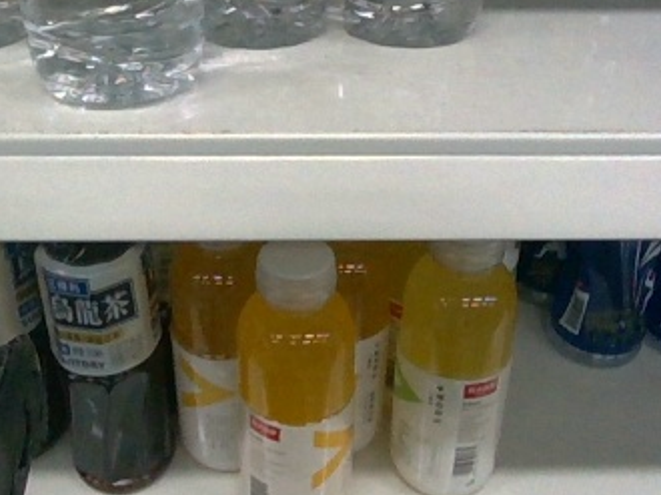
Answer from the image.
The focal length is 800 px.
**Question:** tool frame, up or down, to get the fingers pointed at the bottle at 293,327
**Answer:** The gripper should go down.

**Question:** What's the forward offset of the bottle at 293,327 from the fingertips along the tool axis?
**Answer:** That'd be 9.2 inches.

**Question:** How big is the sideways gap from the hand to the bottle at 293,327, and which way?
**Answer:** I'd say 0.5 inches left.

